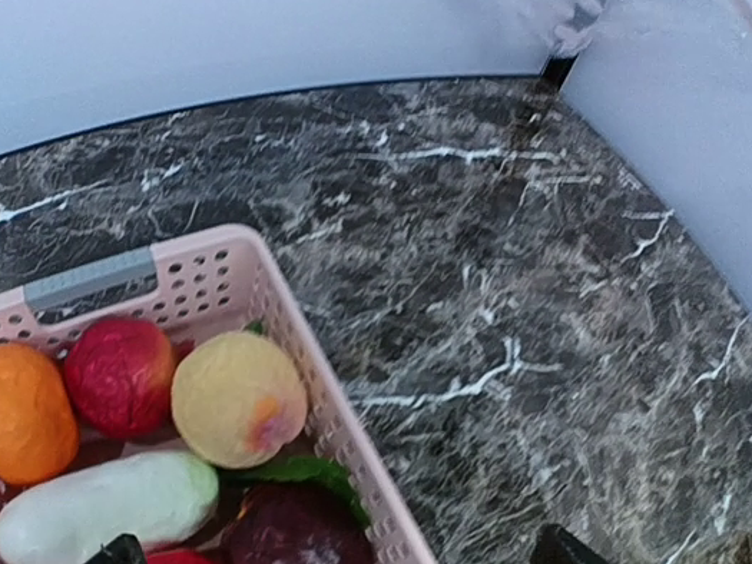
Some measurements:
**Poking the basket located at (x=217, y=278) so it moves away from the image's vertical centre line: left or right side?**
right

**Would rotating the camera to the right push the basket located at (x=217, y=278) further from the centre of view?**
yes

